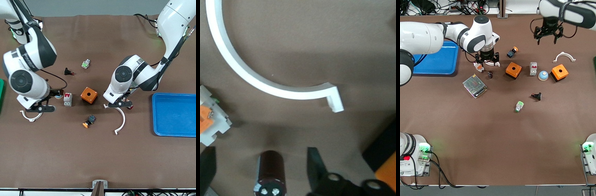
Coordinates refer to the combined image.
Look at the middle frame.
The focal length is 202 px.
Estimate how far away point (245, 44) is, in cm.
19.5
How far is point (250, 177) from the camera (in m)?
0.230
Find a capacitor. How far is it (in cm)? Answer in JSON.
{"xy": [271, 177], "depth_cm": 18.0}
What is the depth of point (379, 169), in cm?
19.1
